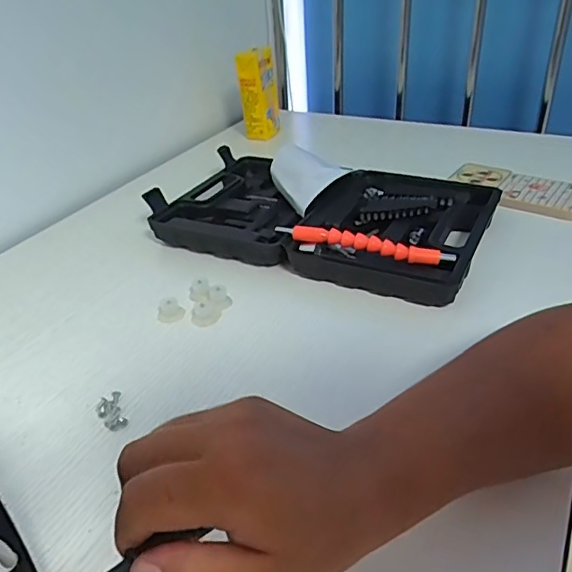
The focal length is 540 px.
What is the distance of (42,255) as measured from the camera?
0.63 m

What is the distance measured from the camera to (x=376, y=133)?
39.45 inches

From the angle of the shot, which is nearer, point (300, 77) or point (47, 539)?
point (47, 539)

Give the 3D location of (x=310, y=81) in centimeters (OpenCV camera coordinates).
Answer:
(5.4, -44.4, 116.5)

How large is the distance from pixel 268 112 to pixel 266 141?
0.05m

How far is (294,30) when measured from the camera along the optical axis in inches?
43.82

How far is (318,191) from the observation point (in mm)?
596

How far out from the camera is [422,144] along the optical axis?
0.98 m

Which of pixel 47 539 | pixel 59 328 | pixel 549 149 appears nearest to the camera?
pixel 47 539

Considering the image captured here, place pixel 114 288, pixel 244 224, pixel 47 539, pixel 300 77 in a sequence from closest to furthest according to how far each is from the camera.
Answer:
pixel 47 539 < pixel 114 288 < pixel 244 224 < pixel 300 77

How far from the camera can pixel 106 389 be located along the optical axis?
415 mm

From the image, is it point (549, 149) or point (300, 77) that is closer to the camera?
point (549, 149)

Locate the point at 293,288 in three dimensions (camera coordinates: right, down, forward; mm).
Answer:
(7, 2, 529)

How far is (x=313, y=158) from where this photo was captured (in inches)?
25.17

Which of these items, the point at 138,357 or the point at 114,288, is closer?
the point at 138,357

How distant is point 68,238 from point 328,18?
673 millimetres

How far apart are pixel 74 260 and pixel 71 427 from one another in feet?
0.88

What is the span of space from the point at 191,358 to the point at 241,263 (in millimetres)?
144

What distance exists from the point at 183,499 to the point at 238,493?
2.0 centimetres

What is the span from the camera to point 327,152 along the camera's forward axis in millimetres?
1141

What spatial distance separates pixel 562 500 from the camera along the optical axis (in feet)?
0.99

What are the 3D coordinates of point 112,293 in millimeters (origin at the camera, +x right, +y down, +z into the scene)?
(-175, 8, 541)

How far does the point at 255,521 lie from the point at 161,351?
28.1 centimetres
